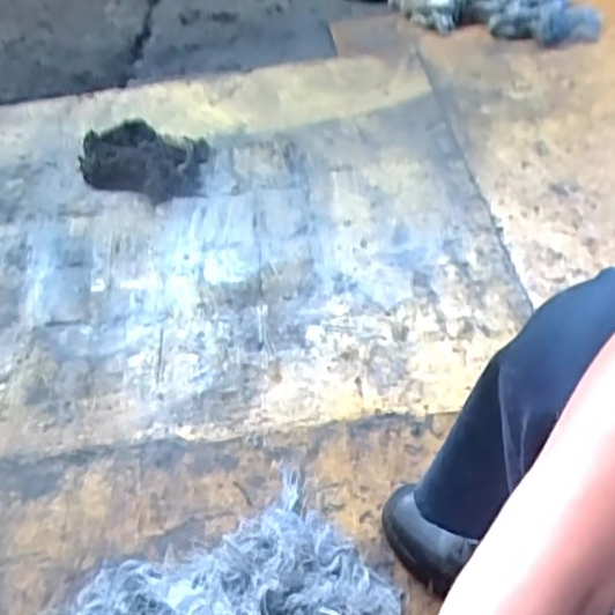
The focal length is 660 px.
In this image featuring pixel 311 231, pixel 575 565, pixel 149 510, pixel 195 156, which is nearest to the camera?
pixel 575 565

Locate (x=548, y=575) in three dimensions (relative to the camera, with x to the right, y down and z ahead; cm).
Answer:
(9.4, 10.4, 25.6)

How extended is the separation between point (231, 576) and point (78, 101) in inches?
51.81

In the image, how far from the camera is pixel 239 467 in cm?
85.9

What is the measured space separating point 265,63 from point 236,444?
1159mm

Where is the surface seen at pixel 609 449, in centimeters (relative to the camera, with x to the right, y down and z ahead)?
(12.3, 5.8, 26.8)

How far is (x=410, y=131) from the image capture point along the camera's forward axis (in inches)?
52.76

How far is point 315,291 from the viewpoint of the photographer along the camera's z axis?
107.6cm

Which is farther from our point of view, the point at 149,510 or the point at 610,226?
the point at 610,226

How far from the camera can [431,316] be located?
0.991 m

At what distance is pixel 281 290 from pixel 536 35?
2.956 feet

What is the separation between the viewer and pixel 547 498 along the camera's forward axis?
27.2 cm

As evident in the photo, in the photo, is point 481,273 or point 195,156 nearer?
point 481,273

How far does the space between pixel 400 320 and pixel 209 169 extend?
22.04 inches

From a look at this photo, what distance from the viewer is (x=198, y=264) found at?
1145mm

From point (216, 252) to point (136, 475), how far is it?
43.8 cm

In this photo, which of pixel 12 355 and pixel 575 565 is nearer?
pixel 575 565

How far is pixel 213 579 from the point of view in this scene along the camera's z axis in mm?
611

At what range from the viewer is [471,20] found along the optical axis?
1.589 m

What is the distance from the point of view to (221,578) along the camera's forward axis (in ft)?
2.000

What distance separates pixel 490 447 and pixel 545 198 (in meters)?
0.743

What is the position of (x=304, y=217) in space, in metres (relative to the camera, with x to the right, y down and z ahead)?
(-0.005, -0.163, 1.195)

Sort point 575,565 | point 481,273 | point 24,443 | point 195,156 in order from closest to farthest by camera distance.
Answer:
point 575,565 < point 24,443 < point 481,273 < point 195,156
